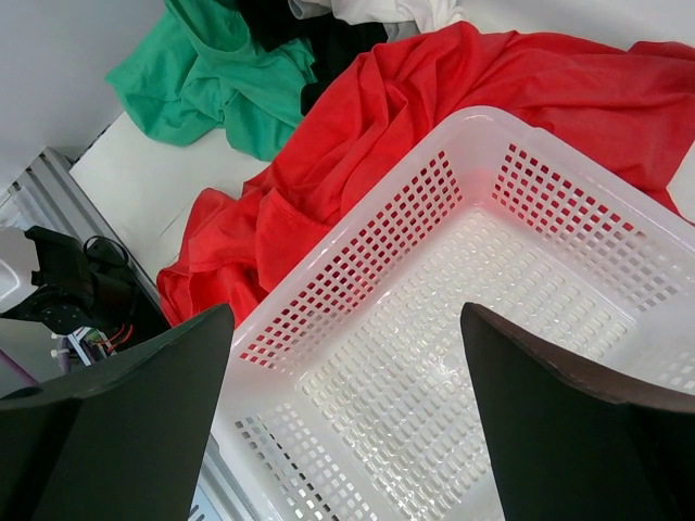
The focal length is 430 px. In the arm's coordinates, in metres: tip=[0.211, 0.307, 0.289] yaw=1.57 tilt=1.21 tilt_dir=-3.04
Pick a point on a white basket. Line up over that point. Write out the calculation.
White basket: at (345, 420)
Spot straight below the gripper: (428, 369)
Gap right in the image ≈ -0.082 m
Gap up in the image ≈ -0.046 m
Image right, in the arm's axes = (cos(yaw), sin(yaw)) = (cos(1.57), sin(1.57)) = (0.001, 1.000)
Image up, in the arm's axes = (-sin(yaw), cos(yaw)) = (-1.000, 0.001)
Move = gap right × image right + gap up × image up = -0.082 × (0.001, 1.000) + (-0.046) × (-1.000, 0.001) = (0.046, -0.082) m
Goal = tip + move = (0.211, 0.307) + (0.046, -0.082) = (0.257, 0.225) m
Length of the move = √(0.046² + (-0.082)²) = 0.094 m
Lined up before the move (within 0.02 m)? 0.094 ≥ 0.02, so no
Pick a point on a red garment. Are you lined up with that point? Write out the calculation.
Red garment: at (621, 105)
Spot straight below the gripper: (428, 369)
Gap right in the image ≈ 0.194 m
Gap up in the image ≈ 0.225 m
Image right, in the arm's axes = (cos(yaw), sin(yaw)) = (cos(1.57), sin(1.57)) = (0.001, 1.000)
Image up, in the arm's axes = (-sin(yaw), cos(yaw)) = (-1.000, 0.001)
Move = gap right × image right + gap up × image up = 0.194 × (0.001, 1.000) + 0.225 × (-1.000, 0.001) = (-0.225, 0.194) m
Goal = tip + move = (0.211, 0.307) + (-0.225, 0.194) = (-0.014, 0.501) m
Length of the move = √((-0.225)² + 0.194²) = 0.297 m
Lined up (within 0.02 m)? 0.297 ≥ 0.02, so no
